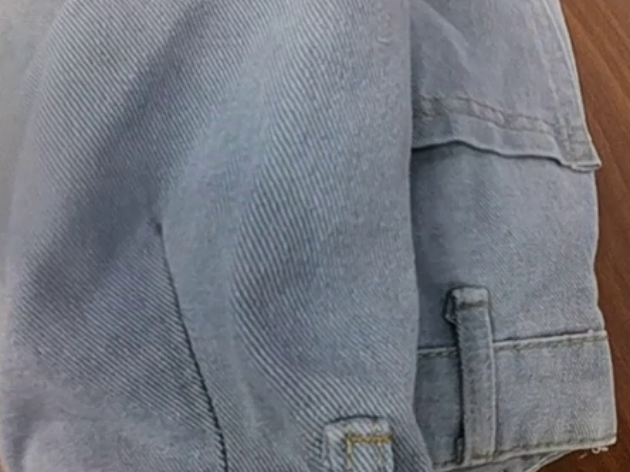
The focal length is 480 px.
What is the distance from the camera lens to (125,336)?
122 millimetres

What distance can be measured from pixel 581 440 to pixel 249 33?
17.2cm

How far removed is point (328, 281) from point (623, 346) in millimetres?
135

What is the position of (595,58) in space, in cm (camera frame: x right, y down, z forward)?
(12.9, -8.5, 18.8)

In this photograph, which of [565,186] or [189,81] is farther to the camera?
[565,186]

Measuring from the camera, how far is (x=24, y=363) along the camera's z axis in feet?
0.392

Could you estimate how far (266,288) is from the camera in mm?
113

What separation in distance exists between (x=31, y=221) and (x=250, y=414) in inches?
3.26

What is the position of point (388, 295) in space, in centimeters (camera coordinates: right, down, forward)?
(1.7, 1.4, 11.2)

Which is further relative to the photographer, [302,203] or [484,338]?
[484,338]

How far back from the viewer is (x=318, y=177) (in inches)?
4.48

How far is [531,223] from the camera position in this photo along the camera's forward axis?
0.507 feet

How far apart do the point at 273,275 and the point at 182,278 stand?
0.087 feet

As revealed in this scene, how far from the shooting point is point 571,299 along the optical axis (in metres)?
0.150

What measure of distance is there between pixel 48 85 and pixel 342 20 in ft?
0.293

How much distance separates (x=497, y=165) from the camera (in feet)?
0.513

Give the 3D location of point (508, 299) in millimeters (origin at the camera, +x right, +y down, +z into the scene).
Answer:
(63, 21, 148)

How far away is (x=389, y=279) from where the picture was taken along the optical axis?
113mm

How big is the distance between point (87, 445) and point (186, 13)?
0.414 feet

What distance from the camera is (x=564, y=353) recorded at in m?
0.146

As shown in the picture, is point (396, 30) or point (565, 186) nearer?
point (396, 30)
